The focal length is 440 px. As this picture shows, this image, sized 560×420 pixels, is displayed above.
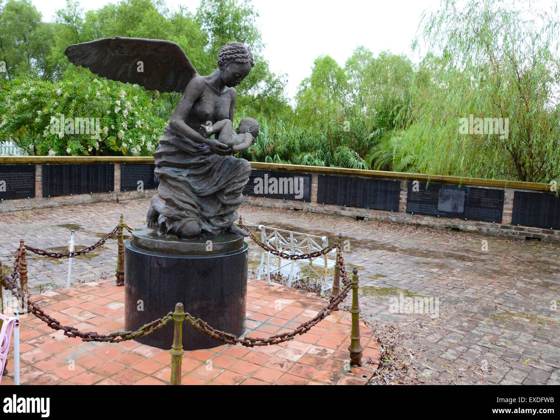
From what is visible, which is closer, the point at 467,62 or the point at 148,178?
the point at 467,62

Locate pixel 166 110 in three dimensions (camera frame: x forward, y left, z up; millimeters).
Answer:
(22914, 5862, 5117)

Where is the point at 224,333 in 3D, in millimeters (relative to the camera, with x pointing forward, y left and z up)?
(3714, 461, -1034)

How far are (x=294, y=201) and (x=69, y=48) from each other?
11348 millimetres

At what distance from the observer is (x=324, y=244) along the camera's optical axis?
7548 mm

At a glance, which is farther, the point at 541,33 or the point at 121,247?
the point at 541,33

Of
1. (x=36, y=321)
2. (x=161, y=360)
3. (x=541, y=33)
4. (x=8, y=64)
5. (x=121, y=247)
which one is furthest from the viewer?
(x=8, y=64)

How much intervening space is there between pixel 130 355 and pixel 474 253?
839 centimetres

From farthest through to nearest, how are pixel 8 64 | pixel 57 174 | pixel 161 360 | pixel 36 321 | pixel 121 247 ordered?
1. pixel 8 64
2. pixel 57 174
3. pixel 121 247
4. pixel 36 321
5. pixel 161 360

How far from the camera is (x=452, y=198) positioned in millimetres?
12952

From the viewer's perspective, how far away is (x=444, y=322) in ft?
18.9

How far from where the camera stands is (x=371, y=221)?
46.4 feet

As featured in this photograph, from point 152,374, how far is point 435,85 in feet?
39.1

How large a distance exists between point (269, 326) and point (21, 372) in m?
2.50

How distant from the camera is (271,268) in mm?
7769

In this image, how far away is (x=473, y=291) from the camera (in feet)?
23.7

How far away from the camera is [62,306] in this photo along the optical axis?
5.45 metres

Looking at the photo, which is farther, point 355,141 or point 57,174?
point 355,141

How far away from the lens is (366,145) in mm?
17406

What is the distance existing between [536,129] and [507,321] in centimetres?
732

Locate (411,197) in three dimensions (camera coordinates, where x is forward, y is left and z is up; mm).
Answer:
(13597, -4003, 393)

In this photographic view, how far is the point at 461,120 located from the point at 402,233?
3.50 metres

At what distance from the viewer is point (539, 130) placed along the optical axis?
1137 centimetres
